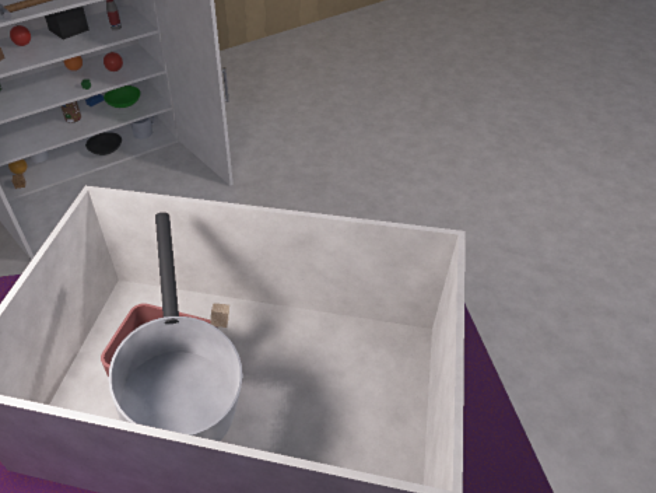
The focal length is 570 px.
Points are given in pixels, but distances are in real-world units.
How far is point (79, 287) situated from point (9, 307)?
18.3cm

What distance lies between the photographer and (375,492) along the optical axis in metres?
0.589

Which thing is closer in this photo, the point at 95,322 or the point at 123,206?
the point at 123,206

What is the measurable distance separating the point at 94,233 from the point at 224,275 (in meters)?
0.234

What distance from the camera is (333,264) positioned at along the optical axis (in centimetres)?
93.0

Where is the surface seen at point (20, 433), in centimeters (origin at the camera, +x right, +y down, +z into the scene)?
(-38.8, 23.4, 66.6)

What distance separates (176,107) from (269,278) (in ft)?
5.564

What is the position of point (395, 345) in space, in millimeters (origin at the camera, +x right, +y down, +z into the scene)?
(108, 165, 971)

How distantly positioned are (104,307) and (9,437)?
34.6 cm

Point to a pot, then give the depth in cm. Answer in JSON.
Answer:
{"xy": [176, 366], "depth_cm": 80.8}

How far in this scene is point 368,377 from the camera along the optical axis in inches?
36.31

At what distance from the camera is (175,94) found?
2.394 m

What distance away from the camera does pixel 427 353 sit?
96.2 cm

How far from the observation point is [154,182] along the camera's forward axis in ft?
7.785

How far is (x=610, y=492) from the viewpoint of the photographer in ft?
4.977

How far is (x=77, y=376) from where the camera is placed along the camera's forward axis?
89.2 centimetres
